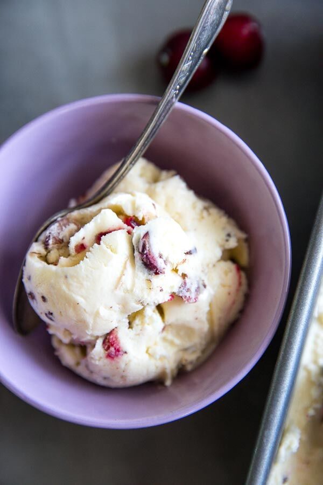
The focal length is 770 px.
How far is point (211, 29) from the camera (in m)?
0.26
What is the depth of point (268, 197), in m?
0.26
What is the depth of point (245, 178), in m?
0.27
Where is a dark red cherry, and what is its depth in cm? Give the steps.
Position in the image: (238, 43)
Endpoints: (226, 67), (252, 16)
Size in the image = sqrt((252 - 226)**2 + (67 - 16)**2) = 57 px
True size ~ 2.3 cm
Depth = focal length * true size / size in the image = 770 * 2.3 / 57 = 31.1 cm
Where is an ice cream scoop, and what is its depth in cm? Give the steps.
Position in the image: (138, 279)
Endpoints: (52, 343), (226, 216)
Size in the image = sqrt((226 - 52)**2 + (343 - 216)**2) = 215 px
True size ~ 7.2 cm
Depth = focal length * true size / size in the image = 770 * 7.2 / 215 = 25.8 cm
